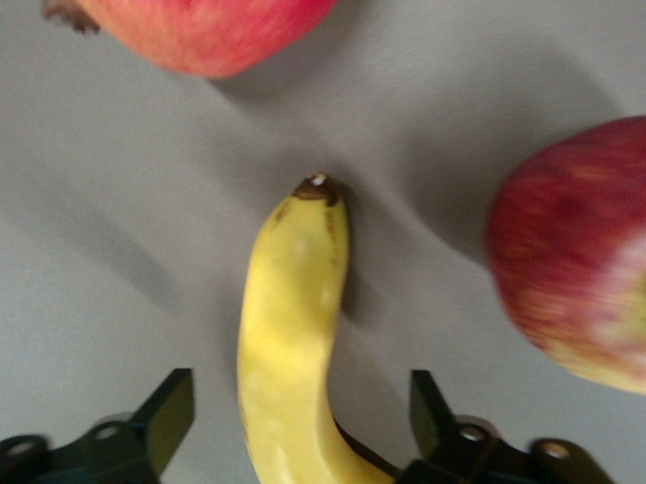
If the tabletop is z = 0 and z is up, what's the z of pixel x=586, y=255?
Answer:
Its height is 63mm.
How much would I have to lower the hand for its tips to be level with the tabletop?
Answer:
The tips are 26mm up.
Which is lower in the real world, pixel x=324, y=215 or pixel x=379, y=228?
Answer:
It's pixel x=379, y=228.
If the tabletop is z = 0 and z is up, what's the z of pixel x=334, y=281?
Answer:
It's 29mm up.
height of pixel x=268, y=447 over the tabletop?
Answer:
It's 37mm up.
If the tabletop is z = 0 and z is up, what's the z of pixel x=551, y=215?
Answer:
Its height is 55mm.
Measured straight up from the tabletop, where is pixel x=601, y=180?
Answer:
Its height is 57mm.
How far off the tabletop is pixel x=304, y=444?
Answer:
It's 34mm up.
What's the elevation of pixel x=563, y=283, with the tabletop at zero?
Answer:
It's 62mm up.
